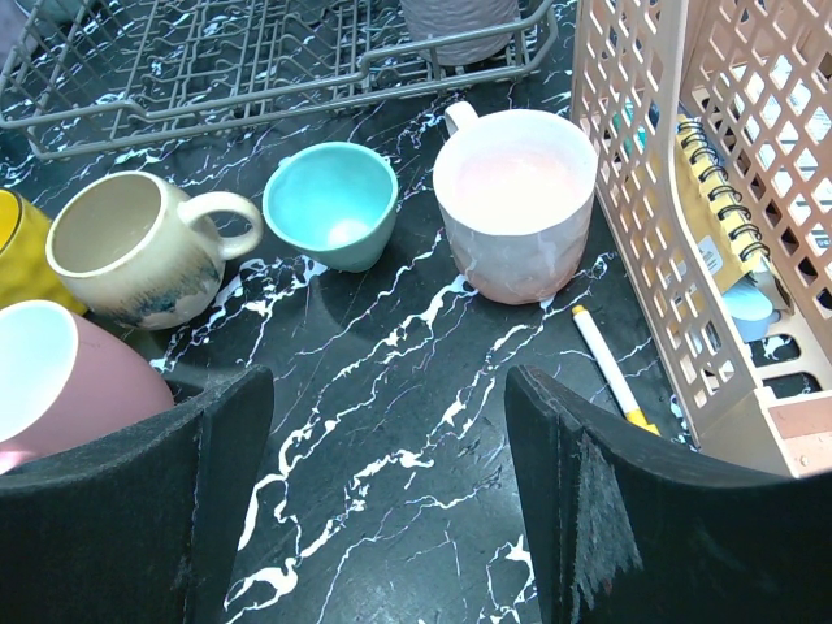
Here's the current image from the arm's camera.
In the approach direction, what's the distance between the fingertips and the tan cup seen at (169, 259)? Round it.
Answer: 0.15 m
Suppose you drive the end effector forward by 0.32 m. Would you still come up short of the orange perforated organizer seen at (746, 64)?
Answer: No
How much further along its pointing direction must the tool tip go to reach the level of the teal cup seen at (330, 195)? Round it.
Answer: 0.23 m
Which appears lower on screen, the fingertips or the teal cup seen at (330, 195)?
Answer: The fingertips
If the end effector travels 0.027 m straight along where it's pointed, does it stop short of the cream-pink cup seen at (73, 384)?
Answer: Yes
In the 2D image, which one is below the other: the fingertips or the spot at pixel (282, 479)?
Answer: The spot at pixel (282, 479)
